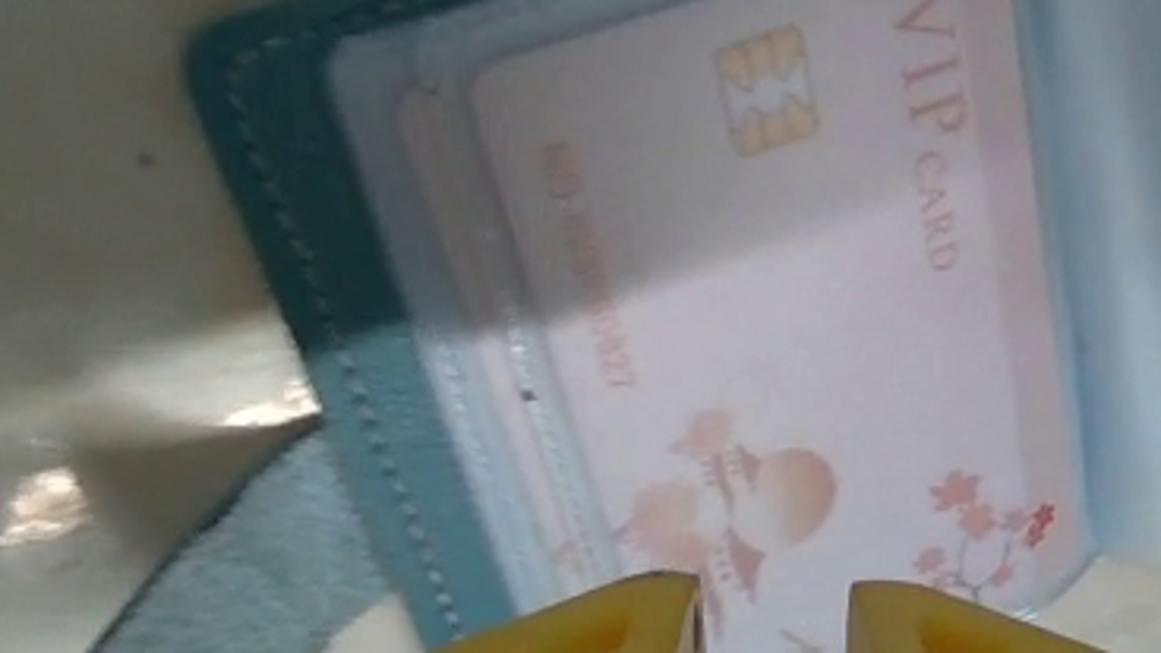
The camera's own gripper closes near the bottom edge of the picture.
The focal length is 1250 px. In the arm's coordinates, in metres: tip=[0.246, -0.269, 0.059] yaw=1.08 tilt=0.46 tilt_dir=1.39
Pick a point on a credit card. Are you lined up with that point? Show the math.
Credit card: at (790, 269)
Where the gripper would land: (622, 421)
Offset right in the picture ≈ 0.018 m
Offset up in the picture ≈ 0.013 m
Picture right, in the arm's axes = (cos(yaw), sin(yaw)) = (cos(1.08), sin(1.08)) = (0.471, 0.882)
Picture up, in the arm's axes = (-sin(yaw), cos(yaw)) = (-0.882, 0.471)
Move = offset right * picture right + offset up * picture up = 0.018 * (0.471, 0.882) + 0.013 * (-0.882, 0.471) = (-0.003, 0.022) m
Goal = tip + move = (0.246, -0.269) + (-0.003, 0.022) = (0.243, -0.247) m
Length of the move = sqrt((-0.003)^2 + 0.022^2) = 0.022 m
Lined up (within 0.02 m)? 0.022 >= 0.02, so no
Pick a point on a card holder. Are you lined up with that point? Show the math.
Card holder: at (260, 149)
Where the gripper would land: (622, 421)
Offset right in the picture ≈ -0.030 m
Offset up in the picture ≈ 0.031 m
Picture right, in the arm's axes = (cos(yaw), sin(yaw)) = (cos(1.08), sin(1.08)) = (0.471, 0.882)
Picture up, in the arm's axes = (-sin(yaw), cos(yaw)) = (-0.882, 0.471)
Move = offset right * picture right + offset up * picture up = -0.030 * (0.471, 0.882) + 0.031 * (-0.882, 0.471) = (-0.041, -0.012) m
Goal = tip + move = (0.246, -0.269) + (-0.041, -0.012) = (0.205, -0.281) m
Length of the move = sqrt((-0.041)^2 + (-0.012)^2) = 0.043 m
Lined up (within 0.02 m)? 0.043 >= 0.02, so no
